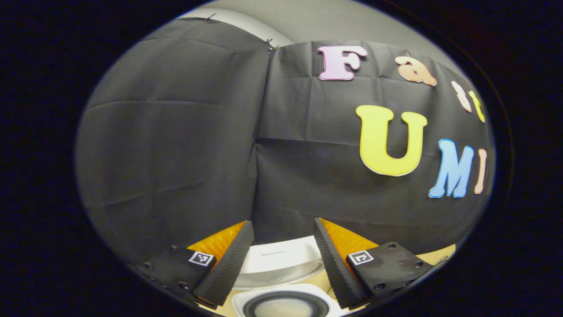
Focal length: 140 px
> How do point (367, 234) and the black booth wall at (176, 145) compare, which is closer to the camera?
the black booth wall at (176, 145)
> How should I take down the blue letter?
Peel it off gently by its edges.
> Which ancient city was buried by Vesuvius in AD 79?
Pompeii was buried by the eruption of Vesuvius in AD 79.
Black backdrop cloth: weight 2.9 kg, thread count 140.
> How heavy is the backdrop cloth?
The backdrop cloth weighs 2.9 kg.
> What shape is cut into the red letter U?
The U is yellow, with no cut-out shape.
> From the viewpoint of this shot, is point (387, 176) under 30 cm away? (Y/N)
N
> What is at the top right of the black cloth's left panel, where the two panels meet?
It looks like a small dark clip or fastener.
